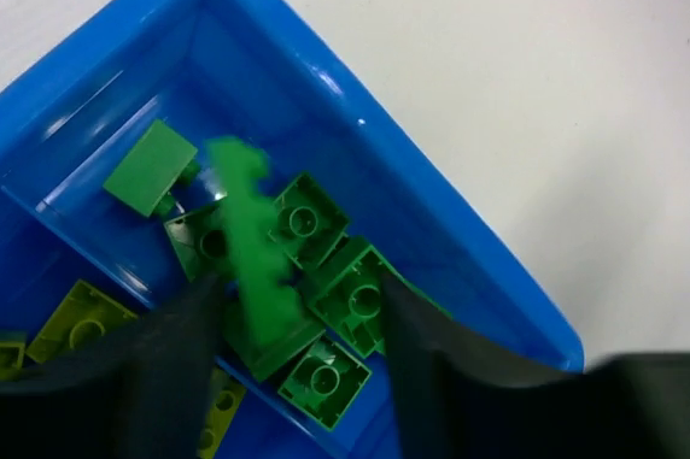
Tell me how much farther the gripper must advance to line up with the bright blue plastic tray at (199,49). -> 80 mm
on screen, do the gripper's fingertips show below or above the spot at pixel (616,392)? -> above
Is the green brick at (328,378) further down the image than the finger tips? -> yes
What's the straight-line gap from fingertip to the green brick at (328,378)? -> 71 mm
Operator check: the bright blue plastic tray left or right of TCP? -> left
